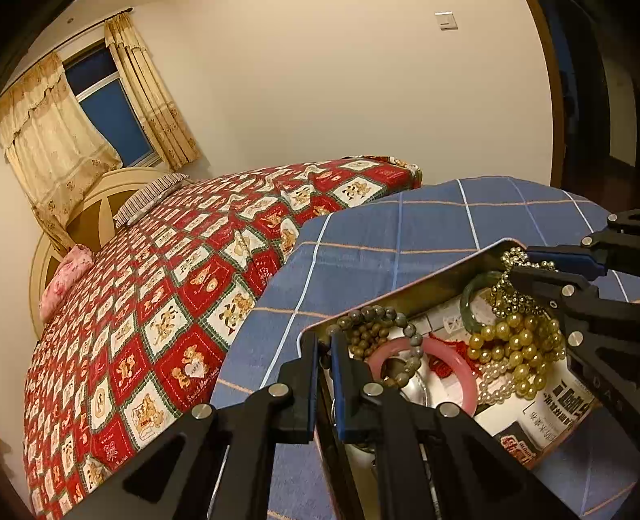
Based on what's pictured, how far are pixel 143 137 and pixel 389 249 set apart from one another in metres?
2.294

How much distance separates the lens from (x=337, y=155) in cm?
161.7

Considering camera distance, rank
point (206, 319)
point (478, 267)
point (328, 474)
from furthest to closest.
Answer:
point (206, 319) → point (478, 267) → point (328, 474)

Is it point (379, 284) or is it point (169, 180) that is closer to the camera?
point (379, 284)

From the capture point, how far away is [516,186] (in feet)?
0.916

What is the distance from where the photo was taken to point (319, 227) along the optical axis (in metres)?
0.311

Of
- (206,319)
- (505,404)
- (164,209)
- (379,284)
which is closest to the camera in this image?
(505,404)

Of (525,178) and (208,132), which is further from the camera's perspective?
(208,132)

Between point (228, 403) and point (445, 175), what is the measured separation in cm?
146.1

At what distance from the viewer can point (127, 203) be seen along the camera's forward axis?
4.431 feet

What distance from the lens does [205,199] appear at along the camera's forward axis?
0.814 metres

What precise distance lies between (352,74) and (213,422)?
60.68 inches

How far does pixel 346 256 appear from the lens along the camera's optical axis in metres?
0.277

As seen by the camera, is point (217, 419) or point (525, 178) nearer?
point (217, 419)

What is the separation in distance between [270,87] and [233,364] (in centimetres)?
187.8

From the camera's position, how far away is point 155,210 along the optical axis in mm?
1330

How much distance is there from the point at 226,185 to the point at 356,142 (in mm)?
961

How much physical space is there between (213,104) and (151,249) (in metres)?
1.928

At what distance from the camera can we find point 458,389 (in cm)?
14.0

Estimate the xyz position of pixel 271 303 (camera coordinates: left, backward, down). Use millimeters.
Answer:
(52, -263, 47)

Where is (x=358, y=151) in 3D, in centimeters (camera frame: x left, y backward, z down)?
(-24.9, -149.8, -70.8)

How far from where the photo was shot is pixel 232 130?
2.054 meters

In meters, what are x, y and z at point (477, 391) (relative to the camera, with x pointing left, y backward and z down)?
(-0.110, -0.130, 0.089)
